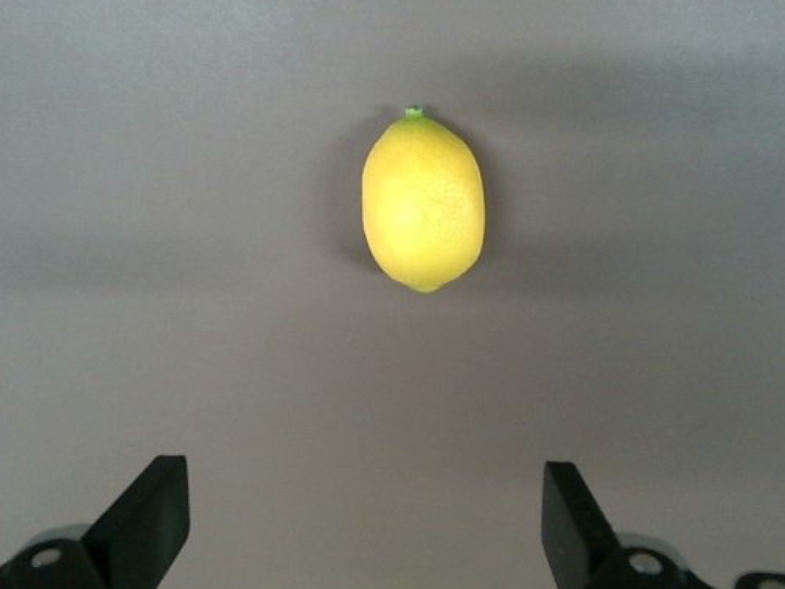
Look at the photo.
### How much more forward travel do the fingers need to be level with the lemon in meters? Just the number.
0.13

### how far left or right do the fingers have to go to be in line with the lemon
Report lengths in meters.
0.02 right

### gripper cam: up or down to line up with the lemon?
up

